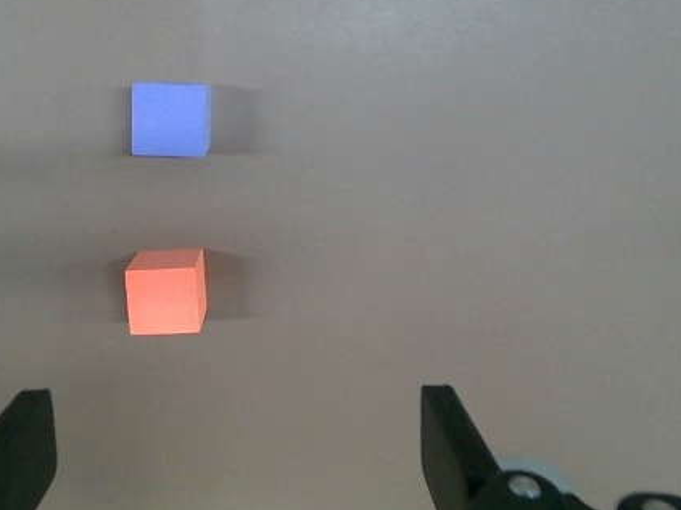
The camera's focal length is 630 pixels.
Is the right half of the image free of the sky-blue block at (169, 111)? Return JSON. Answer: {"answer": "yes"}
If this picture were rotated 90 degrees counterclockwise, which of the orange block at (166, 288) or the sky-blue block at (169, 111) would be further left? Return JSON. Answer: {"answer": "the sky-blue block"}
